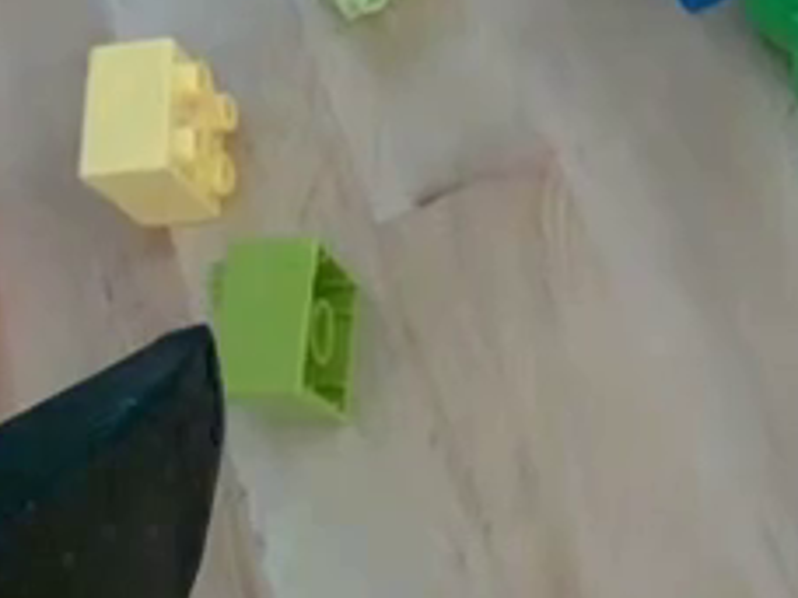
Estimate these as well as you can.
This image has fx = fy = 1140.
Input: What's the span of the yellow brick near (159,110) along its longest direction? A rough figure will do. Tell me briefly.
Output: That's around 4 centimeters.
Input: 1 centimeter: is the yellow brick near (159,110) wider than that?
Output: yes
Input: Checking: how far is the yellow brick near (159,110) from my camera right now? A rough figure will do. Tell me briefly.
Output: It's about 24 centimeters away.
